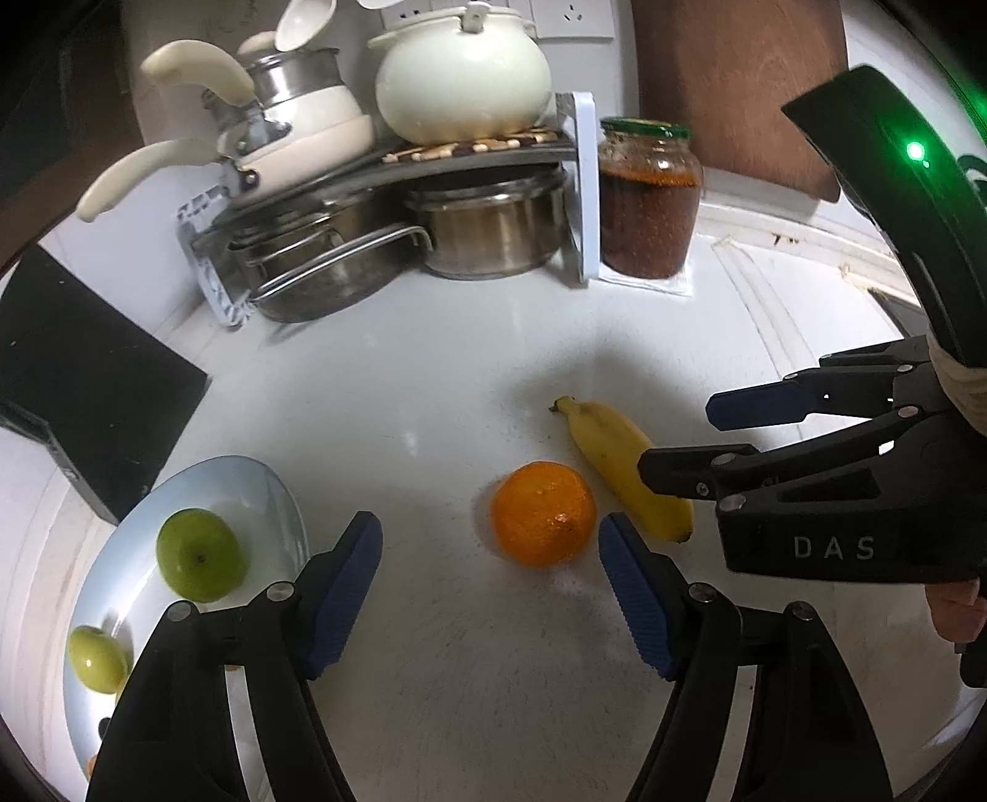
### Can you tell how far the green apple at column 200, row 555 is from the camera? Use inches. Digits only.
5.4

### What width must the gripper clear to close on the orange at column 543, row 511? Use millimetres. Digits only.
43

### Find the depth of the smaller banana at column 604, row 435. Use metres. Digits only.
0.180

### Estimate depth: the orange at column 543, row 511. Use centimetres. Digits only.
14.5

